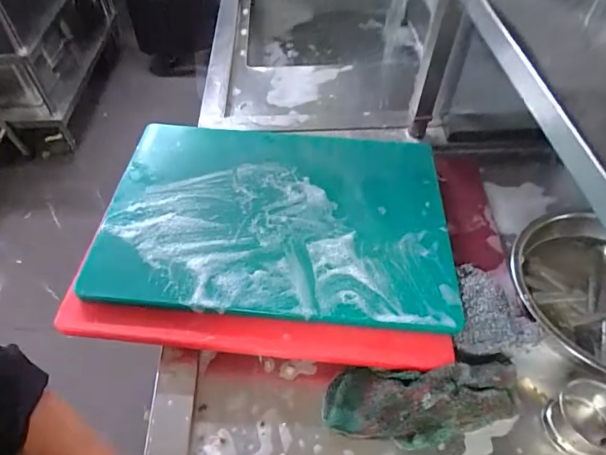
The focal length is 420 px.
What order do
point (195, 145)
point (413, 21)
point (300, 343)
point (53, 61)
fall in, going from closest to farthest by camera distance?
point (300, 343) < point (195, 145) < point (413, 21) < point (53, 61)

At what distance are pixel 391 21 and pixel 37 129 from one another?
158.8 centimetres

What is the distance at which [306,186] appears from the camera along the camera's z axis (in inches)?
26.23

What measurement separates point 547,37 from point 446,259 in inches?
17.32

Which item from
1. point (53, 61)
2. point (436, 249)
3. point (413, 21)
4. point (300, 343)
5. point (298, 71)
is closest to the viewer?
point (300, 343)

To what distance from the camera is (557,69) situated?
2.576 feet

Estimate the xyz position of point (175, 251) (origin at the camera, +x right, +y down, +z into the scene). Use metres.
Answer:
(-0.177, 0.034, 0.576)

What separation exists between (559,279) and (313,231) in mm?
353

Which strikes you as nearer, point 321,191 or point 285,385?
point 285,385

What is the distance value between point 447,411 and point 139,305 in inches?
15.40

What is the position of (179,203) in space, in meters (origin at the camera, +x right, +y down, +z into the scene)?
(-0.189, -0.037, 0.635)

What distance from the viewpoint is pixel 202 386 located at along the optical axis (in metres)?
0.54

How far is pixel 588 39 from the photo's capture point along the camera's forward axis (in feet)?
2.40

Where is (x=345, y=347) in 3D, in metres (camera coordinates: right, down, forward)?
(0.052, 0.147, 0.523)

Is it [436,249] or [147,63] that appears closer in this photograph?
[436,249]

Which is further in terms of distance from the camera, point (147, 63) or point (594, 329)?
point (147, 63)

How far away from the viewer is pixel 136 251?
1.875ft

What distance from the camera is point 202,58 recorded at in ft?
8.09

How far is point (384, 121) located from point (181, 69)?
2041 mm

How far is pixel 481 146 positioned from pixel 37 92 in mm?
1912

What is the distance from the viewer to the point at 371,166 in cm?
70.3

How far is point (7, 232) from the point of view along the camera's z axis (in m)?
1.95

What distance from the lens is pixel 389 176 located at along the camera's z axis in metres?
0.69
